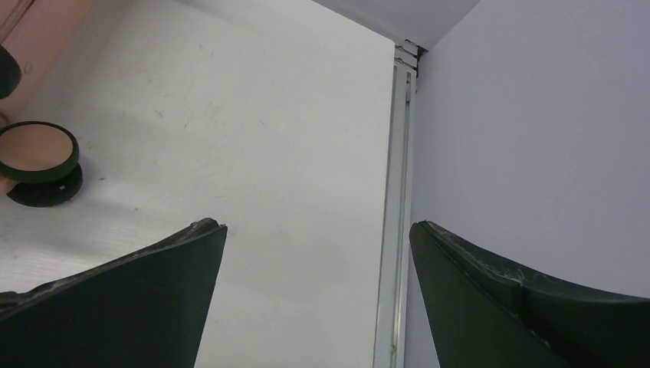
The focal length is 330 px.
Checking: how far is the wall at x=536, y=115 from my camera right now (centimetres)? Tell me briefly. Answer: The wall at x=536, y=115 is at a depth of 34.5 centimetres.
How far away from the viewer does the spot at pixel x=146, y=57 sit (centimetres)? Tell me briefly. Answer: Relative to the camera, the spot at pixel x=146, y=57 sits at a depth of 36.2 centimetres.
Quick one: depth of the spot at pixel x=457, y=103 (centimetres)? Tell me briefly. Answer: The camera sees the spot at pixel x=457, y=103 at a depth of 47.0 centimetres.
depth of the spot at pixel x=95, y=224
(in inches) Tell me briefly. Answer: The depth of the spot at pixel x=95, y=224 is 11.5 inches.
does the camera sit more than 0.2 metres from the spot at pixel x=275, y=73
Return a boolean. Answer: True
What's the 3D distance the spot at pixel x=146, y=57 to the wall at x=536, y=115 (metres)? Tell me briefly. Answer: As the crow flies, the spot at pixel x=146, y=57 to the wall at x=536, y=115 is 0.422 metres.
